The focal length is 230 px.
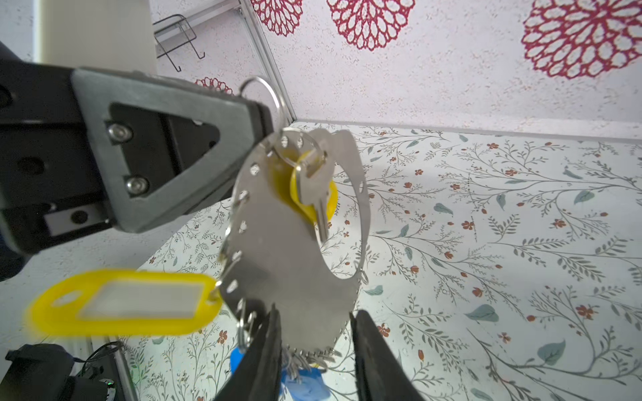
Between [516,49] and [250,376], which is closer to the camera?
[250,376]

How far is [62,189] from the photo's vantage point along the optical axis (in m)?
0.09

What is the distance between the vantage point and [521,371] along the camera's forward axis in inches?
9.05

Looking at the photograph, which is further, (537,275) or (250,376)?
(537,275)

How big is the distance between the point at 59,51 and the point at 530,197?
20.11 inches

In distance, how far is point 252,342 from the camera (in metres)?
0.07

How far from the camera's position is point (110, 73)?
0.09 m

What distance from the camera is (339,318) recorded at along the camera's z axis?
14.2 cm

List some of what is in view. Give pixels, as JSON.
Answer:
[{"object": "keyring", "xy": [278, 250]}, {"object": "silver key", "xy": [313, 187]}]

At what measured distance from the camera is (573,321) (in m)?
0.24

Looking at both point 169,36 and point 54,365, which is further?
point 169,36

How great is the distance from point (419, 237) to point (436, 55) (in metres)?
0.37

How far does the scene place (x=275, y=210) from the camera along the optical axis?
91 millimetres

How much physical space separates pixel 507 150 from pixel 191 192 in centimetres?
53.0

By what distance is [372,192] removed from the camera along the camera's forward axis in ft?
1.52

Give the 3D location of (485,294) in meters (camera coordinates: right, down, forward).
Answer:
(0.211, 0.118, 0.283)

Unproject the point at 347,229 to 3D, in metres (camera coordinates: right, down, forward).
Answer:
(0.054, 0.060, 0.422)

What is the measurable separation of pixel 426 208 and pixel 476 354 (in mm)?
207
